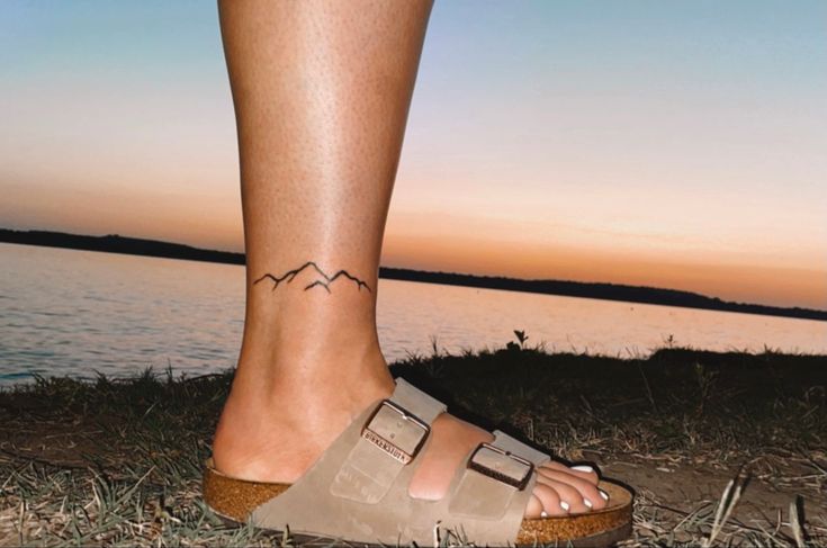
The depth at the sandal buckle at x=396, y=431 is 25.7 in.
Point x=297, y=44 sits 25.3 in from the camera.
From where the picture was taken, point x=354, y=149 is about 25.6 in away.
The depth of point x=476, y=461 is 25.8 in.
The z-distance from the camera to point x=363, y=2 is 25.4 in.
distance from the sandal buckle at x=396, y=431 to point x=363, y=2 is roughly 9.9 in
